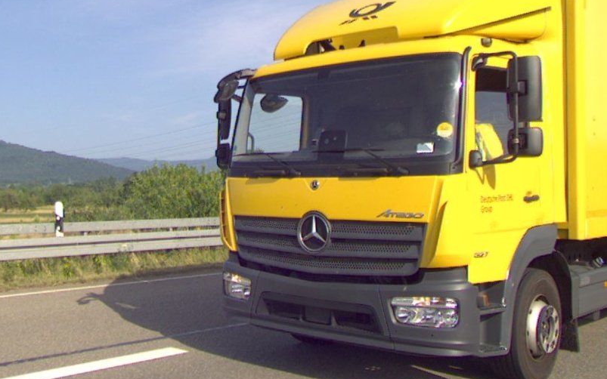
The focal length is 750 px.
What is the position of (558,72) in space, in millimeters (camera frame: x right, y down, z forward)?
(2000, -910, 6687)

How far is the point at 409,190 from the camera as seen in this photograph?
5.81m

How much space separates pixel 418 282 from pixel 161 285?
599 centimetres

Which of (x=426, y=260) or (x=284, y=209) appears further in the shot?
(x=284, y=209)

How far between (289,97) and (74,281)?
526 cm

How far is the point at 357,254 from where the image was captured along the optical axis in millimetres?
6088

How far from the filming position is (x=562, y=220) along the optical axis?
6661mm

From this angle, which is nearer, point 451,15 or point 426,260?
point 426,260

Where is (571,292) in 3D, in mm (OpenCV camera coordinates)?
(2102, 808, 6752)

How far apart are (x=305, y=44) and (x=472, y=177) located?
214cm

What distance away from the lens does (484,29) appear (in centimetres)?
624

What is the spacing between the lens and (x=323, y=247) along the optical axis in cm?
640

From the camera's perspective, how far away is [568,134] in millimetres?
6683

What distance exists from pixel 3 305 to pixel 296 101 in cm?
445

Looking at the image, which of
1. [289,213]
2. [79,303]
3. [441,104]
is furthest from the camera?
[79,303]

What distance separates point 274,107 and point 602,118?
8.88ft

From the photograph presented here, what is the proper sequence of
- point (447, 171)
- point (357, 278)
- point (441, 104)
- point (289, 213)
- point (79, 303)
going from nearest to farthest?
point (447, 171) → point (357, 278) → point (289, 213) → point (441, 104) → point (79, 303)

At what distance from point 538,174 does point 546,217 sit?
0.34 m

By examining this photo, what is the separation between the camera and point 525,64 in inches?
226

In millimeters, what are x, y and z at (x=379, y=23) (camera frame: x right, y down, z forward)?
(606, -1325, 6523)

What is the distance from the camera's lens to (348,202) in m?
6.11

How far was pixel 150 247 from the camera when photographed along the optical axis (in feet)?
44.2

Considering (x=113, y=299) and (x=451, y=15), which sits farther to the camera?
(x=113, y=299)
